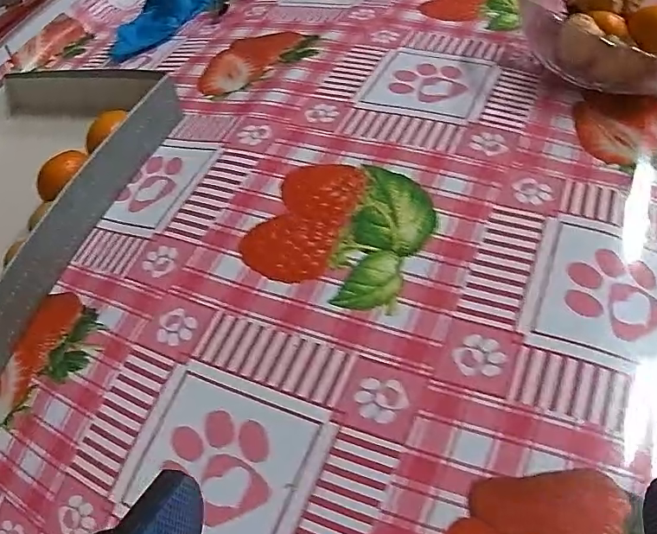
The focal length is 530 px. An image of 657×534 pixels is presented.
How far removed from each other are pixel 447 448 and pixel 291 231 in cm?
12.4

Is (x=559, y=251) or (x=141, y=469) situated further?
(x=559, y=251)

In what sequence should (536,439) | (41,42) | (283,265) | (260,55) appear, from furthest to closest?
(41,42), (260,55), (283,265), (536,439)

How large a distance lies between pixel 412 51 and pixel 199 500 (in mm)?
306

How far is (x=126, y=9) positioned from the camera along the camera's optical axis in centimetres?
48.1

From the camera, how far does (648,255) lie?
0.677 feet

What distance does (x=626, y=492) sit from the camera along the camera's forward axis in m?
0.150

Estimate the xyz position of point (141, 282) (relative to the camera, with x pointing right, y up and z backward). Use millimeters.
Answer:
(-91, -6, -247)

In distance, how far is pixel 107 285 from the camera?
252 millimetres

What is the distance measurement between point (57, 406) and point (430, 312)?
172 millimetres

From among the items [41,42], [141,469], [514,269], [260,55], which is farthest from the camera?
[41,42]

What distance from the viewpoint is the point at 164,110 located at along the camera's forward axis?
308 mm

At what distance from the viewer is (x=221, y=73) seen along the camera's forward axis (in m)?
0.355

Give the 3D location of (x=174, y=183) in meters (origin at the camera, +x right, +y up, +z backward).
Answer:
(-0.087, 0.047, -0.288)

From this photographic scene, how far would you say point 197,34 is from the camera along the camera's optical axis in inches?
15.95

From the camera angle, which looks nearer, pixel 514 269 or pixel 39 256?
pixel 514 269

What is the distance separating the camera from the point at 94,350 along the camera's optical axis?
0.229 m

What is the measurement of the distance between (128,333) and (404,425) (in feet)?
0.431

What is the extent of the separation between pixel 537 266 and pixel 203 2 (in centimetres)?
38.5

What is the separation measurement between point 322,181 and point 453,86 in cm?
10.4

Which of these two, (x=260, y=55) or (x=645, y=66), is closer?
(x=645, y=66)

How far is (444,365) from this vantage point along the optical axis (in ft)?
0.637

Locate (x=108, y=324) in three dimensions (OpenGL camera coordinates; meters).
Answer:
(-0.105, -0.025, -0.237)
